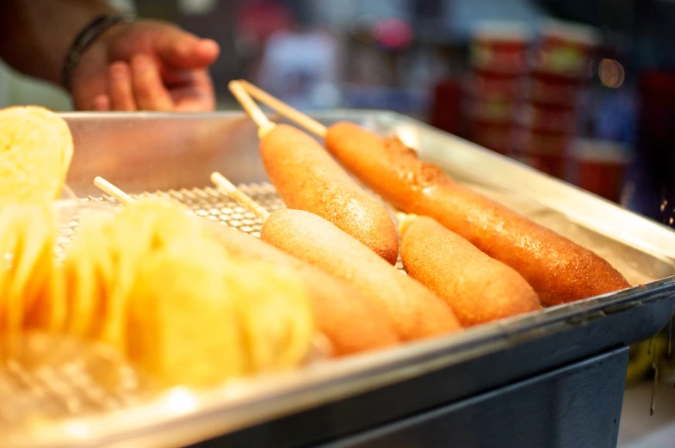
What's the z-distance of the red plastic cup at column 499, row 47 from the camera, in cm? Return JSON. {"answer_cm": 117.4}
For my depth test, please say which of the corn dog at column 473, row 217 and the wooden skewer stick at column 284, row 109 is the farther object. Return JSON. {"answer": "wooden skewer stick"}
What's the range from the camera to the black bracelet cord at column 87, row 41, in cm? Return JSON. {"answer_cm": 82.3}
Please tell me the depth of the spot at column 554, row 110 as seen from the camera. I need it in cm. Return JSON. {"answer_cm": 113.6}
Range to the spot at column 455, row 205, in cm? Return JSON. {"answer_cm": 62.7}
